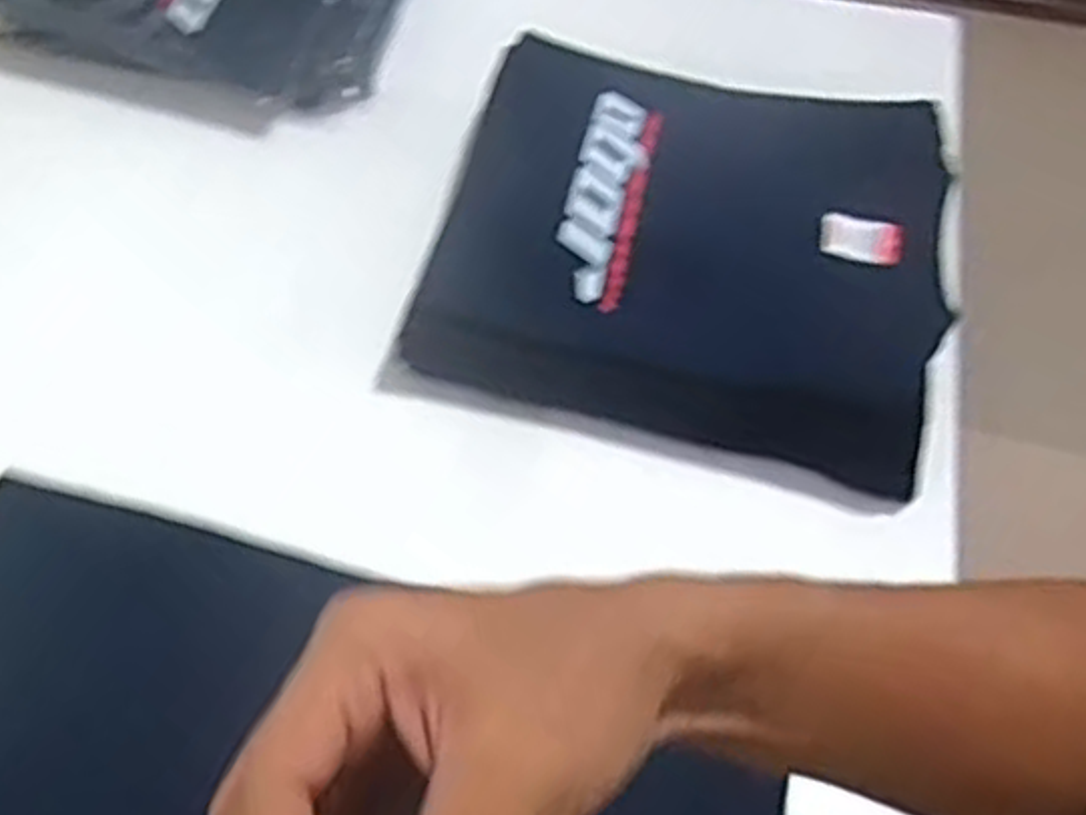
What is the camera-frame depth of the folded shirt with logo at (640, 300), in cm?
84.0
